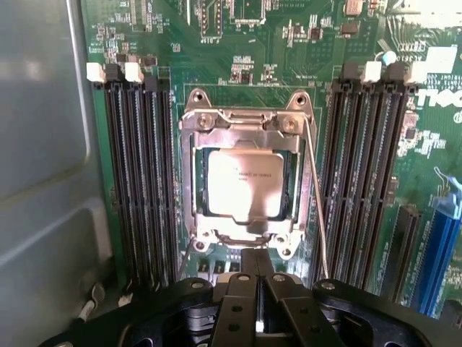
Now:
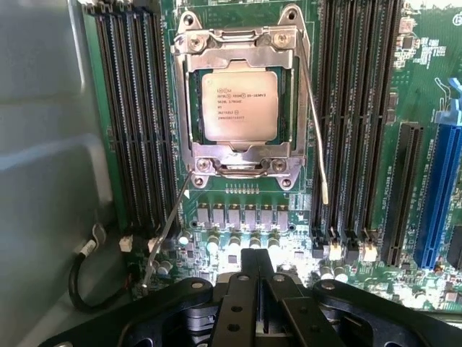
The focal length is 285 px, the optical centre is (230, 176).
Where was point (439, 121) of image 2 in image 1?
[436, 207]
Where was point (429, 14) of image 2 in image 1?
[432, 111]
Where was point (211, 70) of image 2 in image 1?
[218, 149]
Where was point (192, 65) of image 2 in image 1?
[199, 142]
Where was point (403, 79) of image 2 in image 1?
[404, 166]
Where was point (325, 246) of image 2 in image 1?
hidden
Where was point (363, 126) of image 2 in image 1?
[364, 208]
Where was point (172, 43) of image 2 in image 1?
[180, 118]
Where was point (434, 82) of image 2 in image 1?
[434, 171]
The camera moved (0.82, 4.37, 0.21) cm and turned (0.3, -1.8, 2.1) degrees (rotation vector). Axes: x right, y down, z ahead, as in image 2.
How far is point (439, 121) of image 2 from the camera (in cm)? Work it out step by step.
Match in image 1: (436, 207)
Lens distortion: small
Without the rotation = (436, 207) rotated by (-0.3, 1.8, -2.1) degrees = (451, 201)
Shift in y = 201 - 121 = 80 px
Pixels from centre = 201 - 176 = 25 px
Depth = (focal length * move down - pixels from centre * move ahead) / shift = (285 * 4.37 - 25 * 0.21) / 80 = (1245.45 - 5.25) / 80 = 1240.2 / 80 = 15.5 cm
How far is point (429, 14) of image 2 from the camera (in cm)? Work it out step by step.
Match in image 1: (432, 111)
Lens distortion: small
Without the rotation = (432, 111) rotated by (-0.3, 1.8, -2.1) degrees = (443, 103)
Shift in y = 103 - 14 = 89 px
Pixels from centre = 103 - 176 = -73 px
Depth = (focal length * move down - pixels from centre * move ahead) / shift = (285 * 4.37 - (-73) * 0.21) / 89 = (1245.45 - (-15.33)) / 89 = 1260.78 / 89 = 14.2 cm
